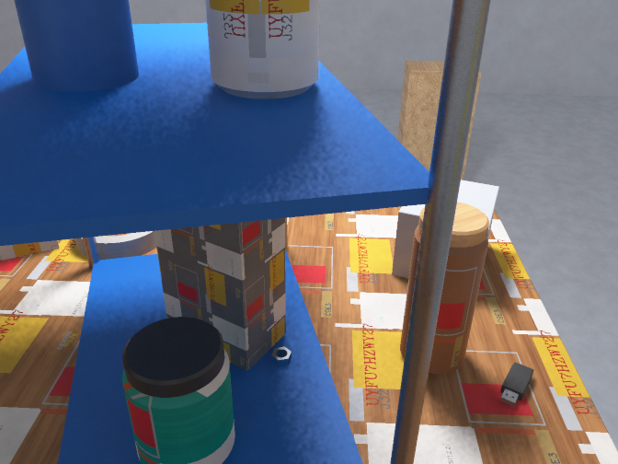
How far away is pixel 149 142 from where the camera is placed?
27.4 cm

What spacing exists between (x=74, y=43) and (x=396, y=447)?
0.981 ft

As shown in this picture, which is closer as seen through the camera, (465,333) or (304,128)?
(304,128)

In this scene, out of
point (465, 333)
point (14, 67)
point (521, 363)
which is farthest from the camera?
point (521, 363)

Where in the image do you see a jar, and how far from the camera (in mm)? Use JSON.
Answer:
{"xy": [179, 392], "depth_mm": 357}

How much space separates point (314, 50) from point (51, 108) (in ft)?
0.51

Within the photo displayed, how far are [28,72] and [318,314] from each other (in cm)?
34.2

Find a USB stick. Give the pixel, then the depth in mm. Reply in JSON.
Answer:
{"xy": [516, 383], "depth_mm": 486}

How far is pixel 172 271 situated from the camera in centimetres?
49.2

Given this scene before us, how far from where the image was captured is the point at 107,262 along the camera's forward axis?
642 millimetres

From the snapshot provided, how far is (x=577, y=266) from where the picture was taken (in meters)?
1.95

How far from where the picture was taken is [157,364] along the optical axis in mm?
365

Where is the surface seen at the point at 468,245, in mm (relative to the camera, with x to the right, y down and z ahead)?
(125, 10, 434)

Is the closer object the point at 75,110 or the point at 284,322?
the point at 75,110

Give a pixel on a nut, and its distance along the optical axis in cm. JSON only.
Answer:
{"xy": [281, 360], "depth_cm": 49.8}

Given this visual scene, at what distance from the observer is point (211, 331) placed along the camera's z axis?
393 millimetres

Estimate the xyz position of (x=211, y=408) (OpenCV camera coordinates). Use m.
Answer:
(-0.065, 0.118, 0.375)

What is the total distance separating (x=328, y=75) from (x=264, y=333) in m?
0.24

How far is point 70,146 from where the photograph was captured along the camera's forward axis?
10.54 inches

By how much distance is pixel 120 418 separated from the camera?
45.0 cm
